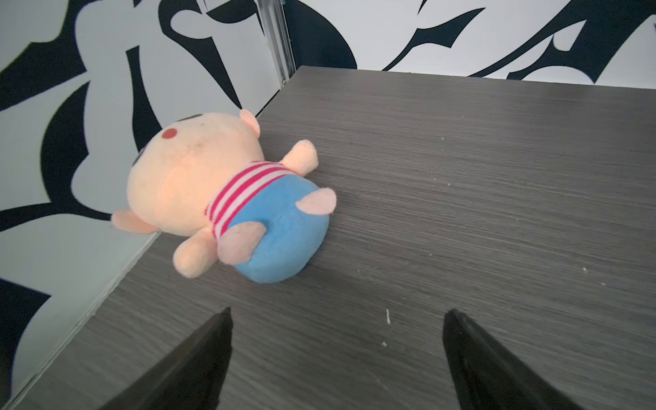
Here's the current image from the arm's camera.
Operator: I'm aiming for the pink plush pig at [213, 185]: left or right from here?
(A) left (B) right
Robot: A
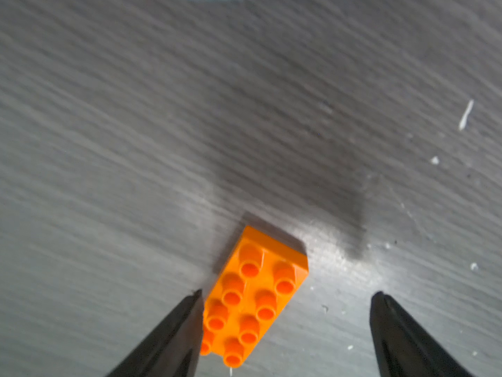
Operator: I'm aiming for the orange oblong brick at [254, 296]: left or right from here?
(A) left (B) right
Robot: A
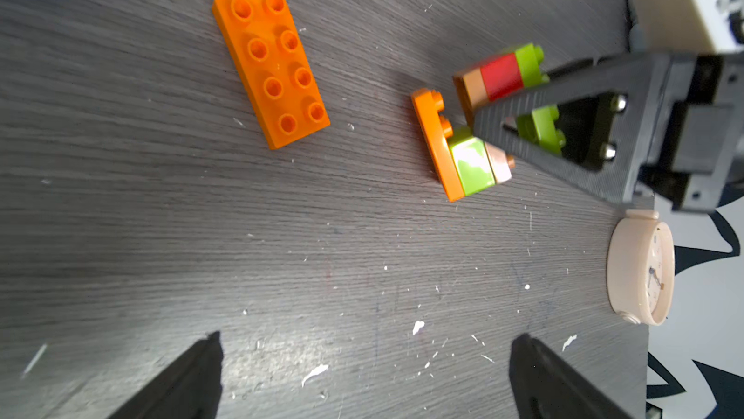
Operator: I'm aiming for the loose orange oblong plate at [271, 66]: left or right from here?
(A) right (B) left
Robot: B
